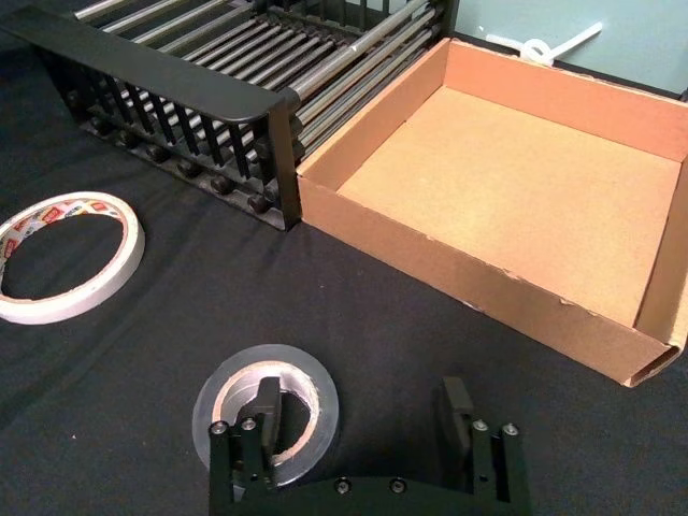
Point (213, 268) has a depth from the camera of 24.6 cm.
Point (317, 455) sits 16.8 cm from the camera.
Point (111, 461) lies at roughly 18.1 cm from the camera.
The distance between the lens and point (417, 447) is 18.3 cm.
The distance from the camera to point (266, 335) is 21.8 cm.
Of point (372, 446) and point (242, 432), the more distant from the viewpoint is point (372, 446).
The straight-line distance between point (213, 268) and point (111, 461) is 10.8 cm.
